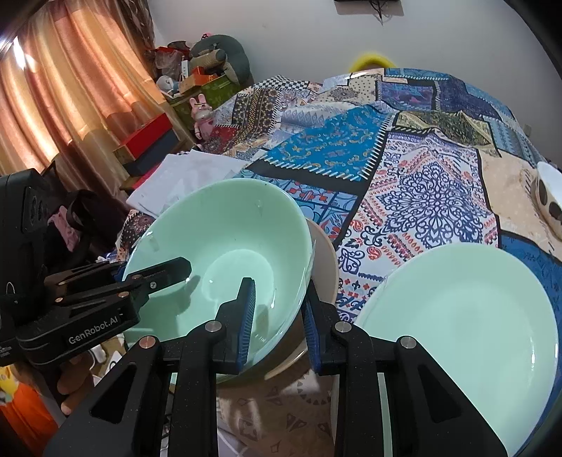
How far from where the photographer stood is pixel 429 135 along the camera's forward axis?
0.834 feet

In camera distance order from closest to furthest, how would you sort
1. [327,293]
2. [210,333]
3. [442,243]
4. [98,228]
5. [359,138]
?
[210,333], [327,293], [442,243], [359,138], [98,228]

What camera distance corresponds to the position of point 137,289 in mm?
114

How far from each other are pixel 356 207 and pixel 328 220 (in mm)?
36

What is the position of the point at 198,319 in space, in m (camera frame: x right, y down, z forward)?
(-0.058, 0.064, 0.148)

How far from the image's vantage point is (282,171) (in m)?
0.32

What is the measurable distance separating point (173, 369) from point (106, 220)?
1502mm

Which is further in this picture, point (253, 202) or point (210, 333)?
point (253, 202)

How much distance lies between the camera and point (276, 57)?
1.18 metres

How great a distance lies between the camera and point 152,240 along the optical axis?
0.16 meters

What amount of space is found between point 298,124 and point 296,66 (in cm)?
112.8

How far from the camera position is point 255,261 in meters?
0.16

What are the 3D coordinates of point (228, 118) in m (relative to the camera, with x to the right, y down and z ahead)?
(-0.198, -0.483, 0.808)

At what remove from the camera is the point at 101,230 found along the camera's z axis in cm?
106.4

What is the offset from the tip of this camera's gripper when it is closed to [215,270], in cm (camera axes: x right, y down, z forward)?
(-5.1, -0.6, 4.3)

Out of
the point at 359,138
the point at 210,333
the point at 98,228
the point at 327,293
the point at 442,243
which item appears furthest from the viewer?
the point at 98,228

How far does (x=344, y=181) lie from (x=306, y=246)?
0.18 m

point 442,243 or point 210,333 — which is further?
point 442,243

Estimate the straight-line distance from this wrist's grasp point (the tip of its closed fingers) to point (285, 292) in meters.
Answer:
0.007

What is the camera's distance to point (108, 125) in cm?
103.2

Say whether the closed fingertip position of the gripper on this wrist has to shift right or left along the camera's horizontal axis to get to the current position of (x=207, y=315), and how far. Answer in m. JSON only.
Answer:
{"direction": "left", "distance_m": 0.052}

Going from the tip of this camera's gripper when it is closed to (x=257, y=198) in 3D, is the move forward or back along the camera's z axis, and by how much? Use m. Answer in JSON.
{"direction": "forward", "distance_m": 0.026}

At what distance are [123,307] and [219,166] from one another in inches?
21.97

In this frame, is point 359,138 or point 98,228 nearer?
point 359,138

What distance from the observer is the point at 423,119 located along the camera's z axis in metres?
0.31

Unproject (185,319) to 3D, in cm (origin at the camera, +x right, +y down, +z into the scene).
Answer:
(-7.0, 6.6, 15.0)

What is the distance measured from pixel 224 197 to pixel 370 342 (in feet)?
0.47
